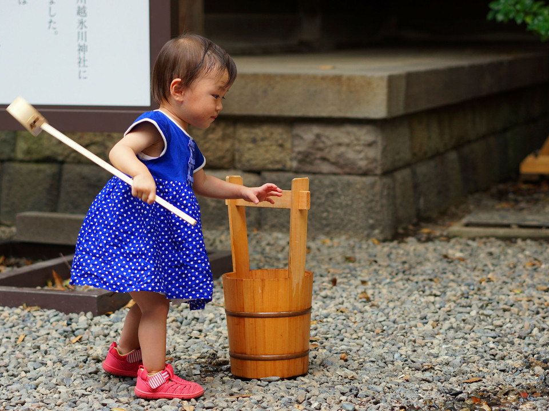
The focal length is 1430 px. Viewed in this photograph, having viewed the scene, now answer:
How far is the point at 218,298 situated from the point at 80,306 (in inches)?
29.3

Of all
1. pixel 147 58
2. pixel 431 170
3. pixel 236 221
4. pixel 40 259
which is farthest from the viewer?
pixel 431 170

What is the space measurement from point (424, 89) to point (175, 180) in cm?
505

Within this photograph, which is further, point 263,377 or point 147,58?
point 147,58

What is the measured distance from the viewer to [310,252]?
8306 mm

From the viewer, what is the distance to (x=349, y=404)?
14.1 ft

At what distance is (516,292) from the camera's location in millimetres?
6681

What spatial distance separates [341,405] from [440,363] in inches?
32.5

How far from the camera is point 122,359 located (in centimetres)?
472

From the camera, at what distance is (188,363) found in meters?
5.02

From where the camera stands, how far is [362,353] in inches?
206

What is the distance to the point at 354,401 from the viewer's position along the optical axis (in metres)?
4.40

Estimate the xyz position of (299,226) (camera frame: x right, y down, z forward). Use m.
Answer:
(0.08, 0.07, 4.65)

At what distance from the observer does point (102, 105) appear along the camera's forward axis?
6624 mm

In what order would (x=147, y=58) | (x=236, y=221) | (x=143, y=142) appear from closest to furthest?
(x=143, y=142)
(x=236, y=221)
(x=147, y=58)

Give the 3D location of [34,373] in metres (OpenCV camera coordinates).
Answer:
(-0.82, 0.57, 4.85)

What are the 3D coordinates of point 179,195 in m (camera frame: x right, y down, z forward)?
(-0.29, -0.03, 4.32)

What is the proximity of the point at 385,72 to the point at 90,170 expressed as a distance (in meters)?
2.20

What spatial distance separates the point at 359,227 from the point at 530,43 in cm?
951

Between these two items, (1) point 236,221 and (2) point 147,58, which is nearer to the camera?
(1) point 236,221

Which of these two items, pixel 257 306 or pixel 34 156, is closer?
pixel 257 306

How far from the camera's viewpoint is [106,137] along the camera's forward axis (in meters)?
9.31

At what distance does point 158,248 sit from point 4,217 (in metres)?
5.72
